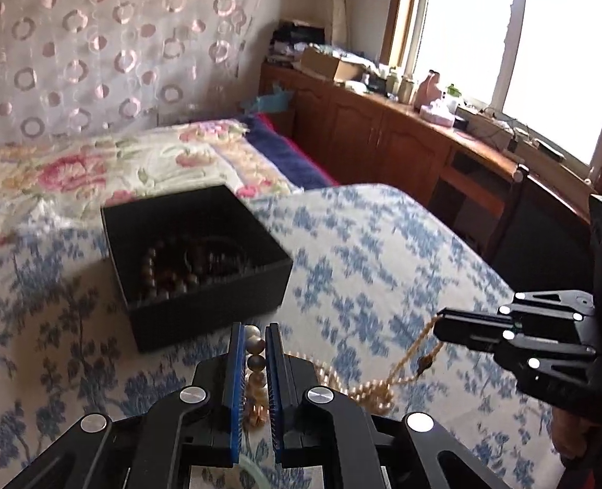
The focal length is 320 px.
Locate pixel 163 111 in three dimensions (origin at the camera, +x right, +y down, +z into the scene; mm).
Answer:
(-878, -888, 1848)

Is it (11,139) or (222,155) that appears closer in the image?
(222,155)

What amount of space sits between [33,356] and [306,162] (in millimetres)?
1148

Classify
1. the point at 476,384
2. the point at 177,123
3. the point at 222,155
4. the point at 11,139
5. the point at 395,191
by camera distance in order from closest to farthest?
1. the point at 476,384
2. the point at 395,191
3. the point at 222,155
4. the point at 11,139
5. the point at 177,123

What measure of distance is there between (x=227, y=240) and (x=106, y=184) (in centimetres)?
78.9

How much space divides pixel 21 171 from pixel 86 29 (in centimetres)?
106.0

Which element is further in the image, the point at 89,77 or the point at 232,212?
the point at 89,77

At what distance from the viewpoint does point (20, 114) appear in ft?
4.036

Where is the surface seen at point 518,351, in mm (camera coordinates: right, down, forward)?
(125, 58, 143)

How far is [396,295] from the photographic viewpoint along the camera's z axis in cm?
32.0

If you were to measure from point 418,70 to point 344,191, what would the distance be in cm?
179.4

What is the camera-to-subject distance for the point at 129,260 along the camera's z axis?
10.42 inches

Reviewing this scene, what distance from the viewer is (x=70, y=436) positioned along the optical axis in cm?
5.0

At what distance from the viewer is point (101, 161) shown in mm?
972

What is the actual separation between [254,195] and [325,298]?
70.7 cm

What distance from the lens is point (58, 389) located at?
0.162m

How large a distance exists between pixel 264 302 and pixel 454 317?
14.6cm

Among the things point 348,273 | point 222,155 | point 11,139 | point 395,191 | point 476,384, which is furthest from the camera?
point 11,139

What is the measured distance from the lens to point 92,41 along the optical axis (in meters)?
1.283

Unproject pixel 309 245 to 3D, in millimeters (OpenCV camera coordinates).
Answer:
(9, 1, 354)

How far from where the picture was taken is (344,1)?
1686mm

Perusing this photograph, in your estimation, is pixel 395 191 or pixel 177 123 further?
pixel 177 123

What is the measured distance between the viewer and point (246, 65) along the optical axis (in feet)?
6.473
